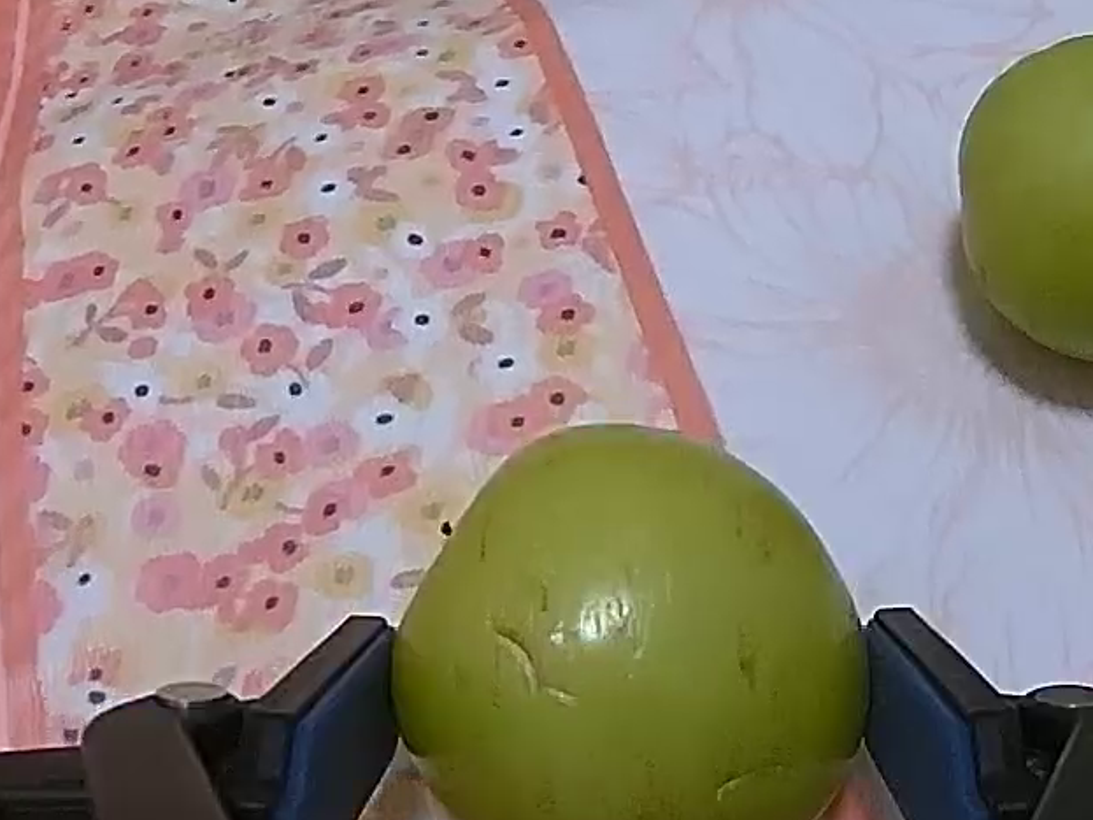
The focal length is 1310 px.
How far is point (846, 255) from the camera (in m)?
0.220
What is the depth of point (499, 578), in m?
0.134
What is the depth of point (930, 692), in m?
0.121
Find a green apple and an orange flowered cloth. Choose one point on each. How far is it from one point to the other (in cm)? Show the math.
Green apple: at (628, 676), depth ≈ 12.7 cm
Orange flowered cloth: at (213, 248), depth ≈ 22.2 cm
Gap in the image plane ≈ 8.9 cm
Depth gap = 22.2 - 12.7 = 9.5 cm
Straight-line distance = sqrt(gap in the image plane^2 + depth gap^2) = sqrt(8.9^2 + 9.5^2) = 13.0 cm
